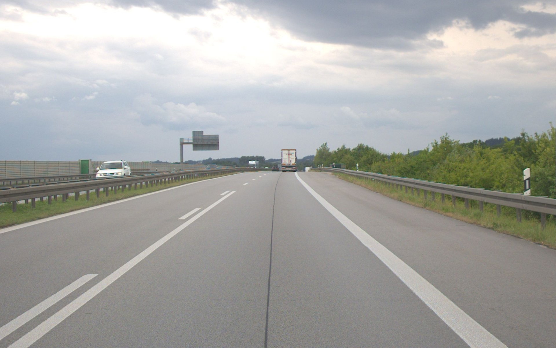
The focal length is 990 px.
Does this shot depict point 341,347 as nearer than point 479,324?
Yes

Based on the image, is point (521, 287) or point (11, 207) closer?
point (521, 287)

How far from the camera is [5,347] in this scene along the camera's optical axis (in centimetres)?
808

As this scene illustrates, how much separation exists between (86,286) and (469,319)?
4.66 metres

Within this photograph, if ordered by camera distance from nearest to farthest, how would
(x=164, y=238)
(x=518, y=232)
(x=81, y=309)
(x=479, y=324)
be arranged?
(x=479, y=324)
(x=81, y=309)
(x=164, y=238)
(x=518, y=232)

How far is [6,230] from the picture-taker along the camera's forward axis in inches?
809

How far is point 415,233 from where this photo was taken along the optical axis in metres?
20.1

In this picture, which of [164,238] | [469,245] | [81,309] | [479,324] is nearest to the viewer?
[479,324]

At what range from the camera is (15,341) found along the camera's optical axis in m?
8.23

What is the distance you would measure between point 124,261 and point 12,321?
17.1 ft

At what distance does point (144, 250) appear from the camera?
16293mm

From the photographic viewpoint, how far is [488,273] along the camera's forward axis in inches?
525

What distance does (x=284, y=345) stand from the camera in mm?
8163

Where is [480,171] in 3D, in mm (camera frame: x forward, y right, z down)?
(43312, 8909, 63)

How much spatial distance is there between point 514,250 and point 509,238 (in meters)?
2.38

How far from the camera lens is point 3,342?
8211 mm

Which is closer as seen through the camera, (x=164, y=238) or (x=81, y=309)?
(x=81, y=309)

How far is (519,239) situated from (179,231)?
22.4 feet

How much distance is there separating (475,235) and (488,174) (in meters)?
22.1

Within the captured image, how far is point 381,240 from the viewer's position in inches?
734

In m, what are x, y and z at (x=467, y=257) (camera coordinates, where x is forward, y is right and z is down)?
(15.48, 2.99, 1.34)

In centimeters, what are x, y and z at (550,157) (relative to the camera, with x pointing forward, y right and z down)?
(2930, 811, -40)

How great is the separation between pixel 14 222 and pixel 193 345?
49.4 feet
